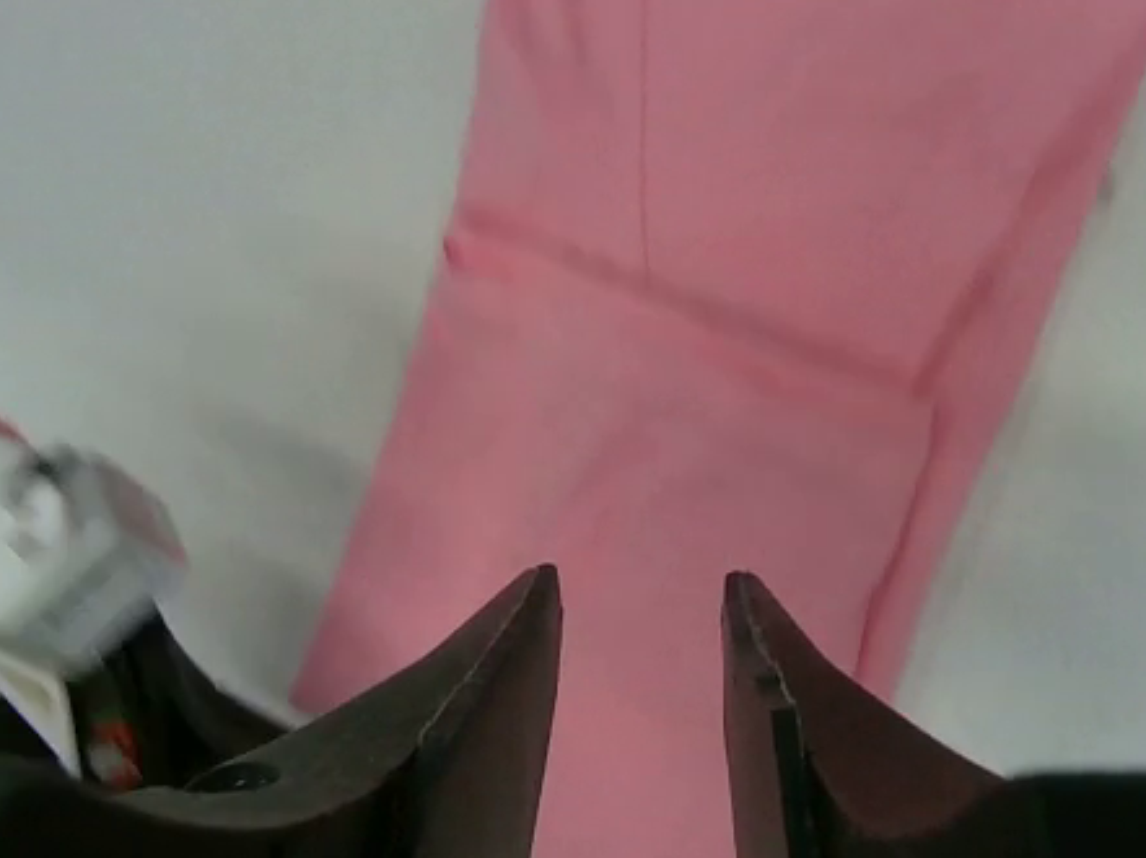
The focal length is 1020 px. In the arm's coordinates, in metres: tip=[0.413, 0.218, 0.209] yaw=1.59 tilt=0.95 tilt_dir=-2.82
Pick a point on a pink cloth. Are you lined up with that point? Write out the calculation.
Pink cloth: pixel (805, 89)
Going straight down, the gripper lands at: (891, 536)
Gap right in the picture ≈ -0.028 m
Gap up in the picture ≈ 0.146 m
Picture right, in the arm's axes = (cos(yaw), sin(yaw)) = (cos(1.59), sin(1.59)) = (-0.019, 1.000)
Picture up, in the arm's axes = (-sin(yaw), cos(yaw)) = (-1.000, -0.019)
Move = gap right × picture right + gap up × picture up = -0.028 × (-0.019, 1.000) + 0.146 × (-1.000, -0.019) = (-0.145, -0.031) m
New position = tip + move = (0.413, 0.218) + (-0.145, -0.031) = (0.268, 0.187) m
Length of the move = √((-0.145)² + (-0.031)²) = 0.148 m
Lined up (within 0.02 m)? 0.148 ≥ 0.02, so no
